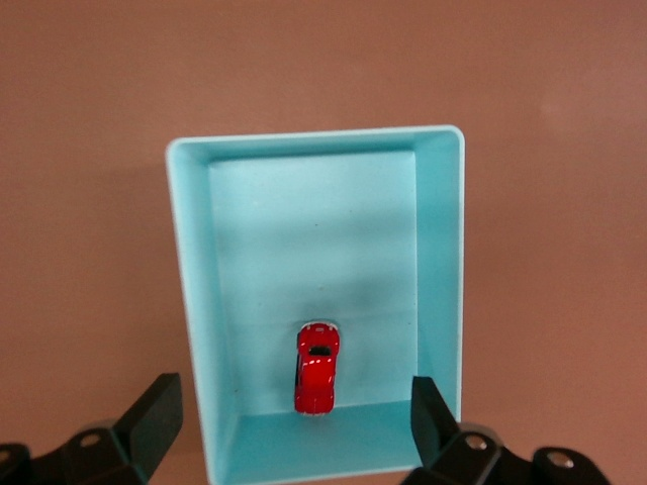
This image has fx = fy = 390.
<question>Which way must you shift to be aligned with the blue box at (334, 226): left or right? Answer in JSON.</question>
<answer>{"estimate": "right"}</answer>
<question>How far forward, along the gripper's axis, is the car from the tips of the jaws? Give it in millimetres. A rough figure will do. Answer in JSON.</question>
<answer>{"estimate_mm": 248}</answer>
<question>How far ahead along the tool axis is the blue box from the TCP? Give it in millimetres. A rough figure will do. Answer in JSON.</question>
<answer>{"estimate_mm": 269}</answer>
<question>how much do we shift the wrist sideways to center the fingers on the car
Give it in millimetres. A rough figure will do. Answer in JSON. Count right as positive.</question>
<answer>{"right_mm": 5}</answer>
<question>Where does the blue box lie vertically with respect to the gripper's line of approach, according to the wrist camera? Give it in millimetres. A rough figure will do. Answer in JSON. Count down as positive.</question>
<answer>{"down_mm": -48}</answer>
